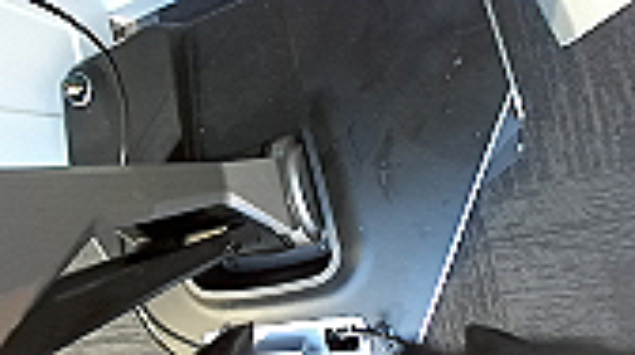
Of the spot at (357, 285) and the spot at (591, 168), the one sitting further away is the spot at (591, 168).
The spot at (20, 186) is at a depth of 12.6 cm.
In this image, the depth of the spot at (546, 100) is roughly 56.9 cm.
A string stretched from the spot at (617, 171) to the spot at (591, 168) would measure 3.8 cm.
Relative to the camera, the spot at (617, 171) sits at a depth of 54.8 cm.
